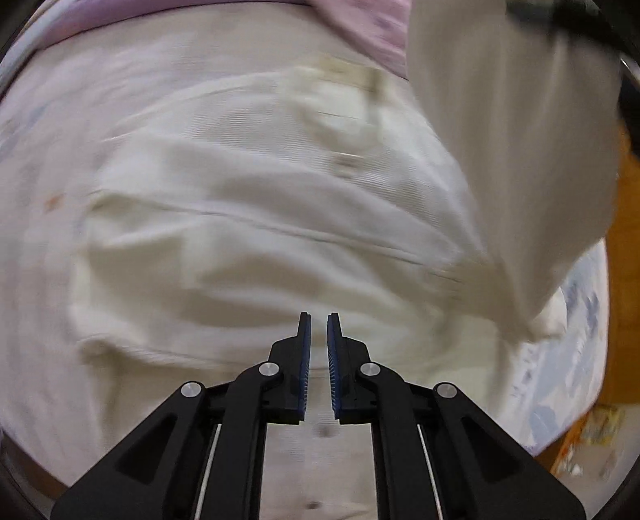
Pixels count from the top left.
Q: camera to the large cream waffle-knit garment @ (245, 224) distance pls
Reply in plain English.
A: The large cream waffle-knit garment @ (245, 224) appears at a camera distance of 19.7 cm.
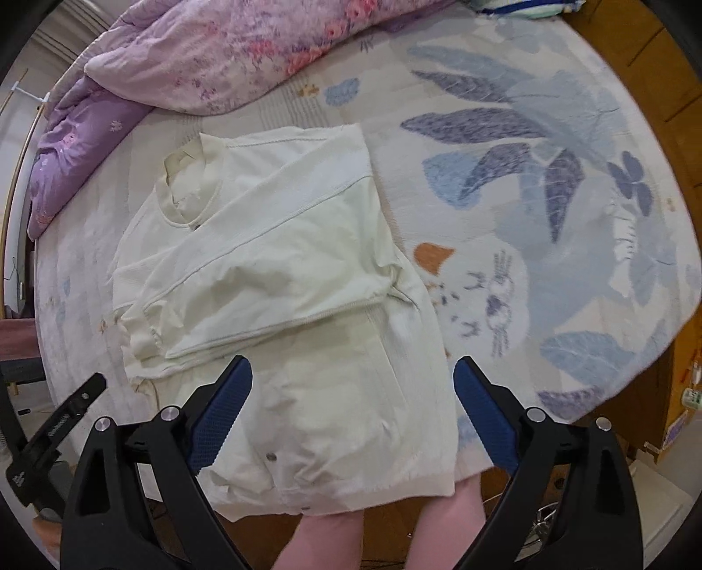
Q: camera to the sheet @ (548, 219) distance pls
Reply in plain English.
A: The sheet @ (548, 219) appears at a camera distance of 31.1 cm.
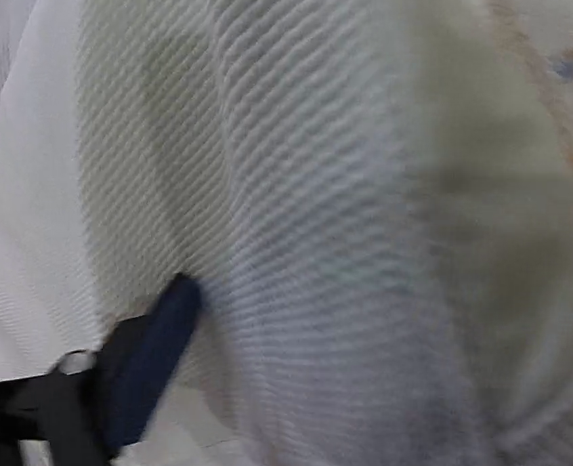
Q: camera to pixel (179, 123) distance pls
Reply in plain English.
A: Pixel (179, 123) appears at a camera distance of 10.8 cm.
